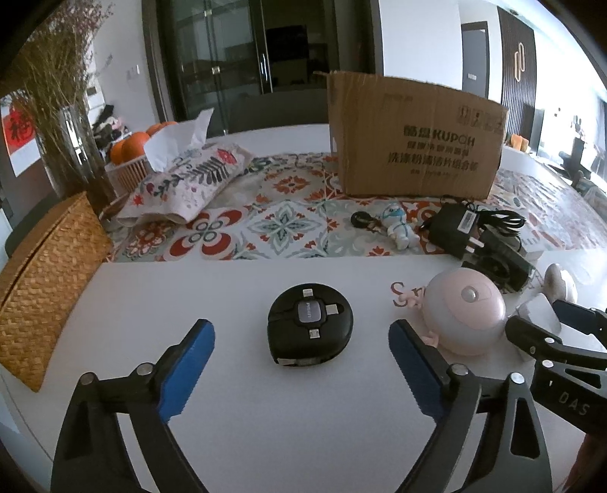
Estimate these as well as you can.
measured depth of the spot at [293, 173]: 35.2 centimeters
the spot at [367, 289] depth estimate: 17.9 centimeters
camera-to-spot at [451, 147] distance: 21.5 centimeters
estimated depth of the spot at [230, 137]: 61.6 centimeters
